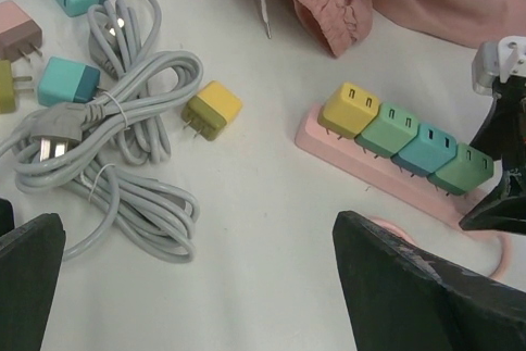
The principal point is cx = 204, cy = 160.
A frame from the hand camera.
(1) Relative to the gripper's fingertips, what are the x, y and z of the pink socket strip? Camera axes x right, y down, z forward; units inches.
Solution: (5.1, -1.2, 12.2)
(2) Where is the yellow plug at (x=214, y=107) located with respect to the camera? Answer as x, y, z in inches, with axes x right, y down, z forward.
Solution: (0.4, -2.0, 17.2)
